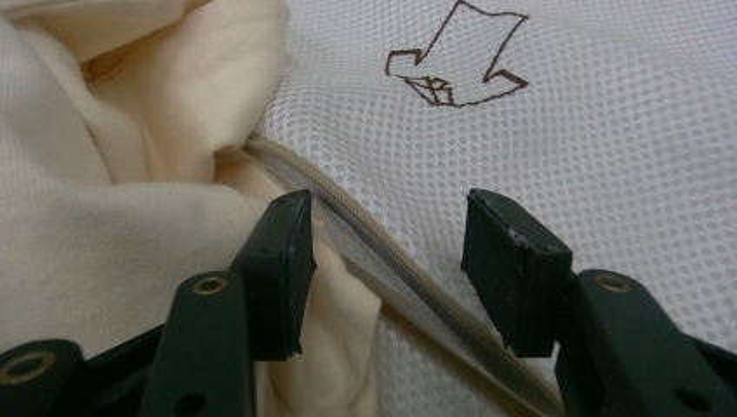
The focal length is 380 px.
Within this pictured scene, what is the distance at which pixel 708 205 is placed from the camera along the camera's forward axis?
5.11 inches

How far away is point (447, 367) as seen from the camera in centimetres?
9.7

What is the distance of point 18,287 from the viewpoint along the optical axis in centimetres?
8.8

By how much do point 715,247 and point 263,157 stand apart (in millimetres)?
154

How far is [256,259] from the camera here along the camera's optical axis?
2.79 inches

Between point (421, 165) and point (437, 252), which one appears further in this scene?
point (421, 165)

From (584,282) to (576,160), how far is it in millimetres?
94

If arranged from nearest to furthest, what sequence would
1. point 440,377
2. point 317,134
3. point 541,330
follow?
point 541,330 < point 440,377 < point 317,134

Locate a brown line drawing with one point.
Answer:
(456, 70)

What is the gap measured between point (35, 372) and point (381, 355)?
0.228 ft

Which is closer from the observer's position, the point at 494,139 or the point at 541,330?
the point at 541,330

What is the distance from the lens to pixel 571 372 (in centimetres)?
7.0

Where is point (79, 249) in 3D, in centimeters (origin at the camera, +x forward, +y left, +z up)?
(9.3, 7.1, -1.0)

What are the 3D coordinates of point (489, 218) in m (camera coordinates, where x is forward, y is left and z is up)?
(0.088, -0.028, -0.002)

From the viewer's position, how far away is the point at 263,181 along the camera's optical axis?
128mm

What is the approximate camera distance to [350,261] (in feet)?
0.35

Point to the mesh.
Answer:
(591, 131)

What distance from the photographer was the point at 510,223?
0.269ft

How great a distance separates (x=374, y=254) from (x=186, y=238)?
0.05 metres
